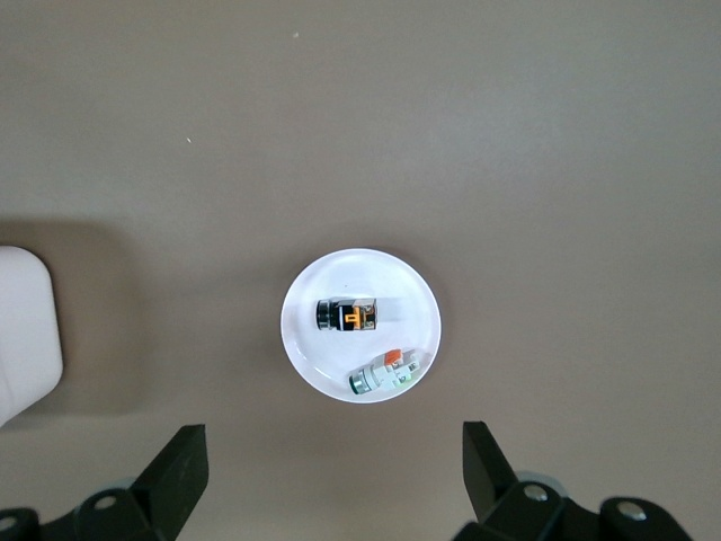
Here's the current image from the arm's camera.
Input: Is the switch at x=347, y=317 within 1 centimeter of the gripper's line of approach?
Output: No.
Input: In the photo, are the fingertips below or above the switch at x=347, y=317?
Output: Below.
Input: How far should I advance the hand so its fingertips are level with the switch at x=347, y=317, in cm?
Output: 31.7
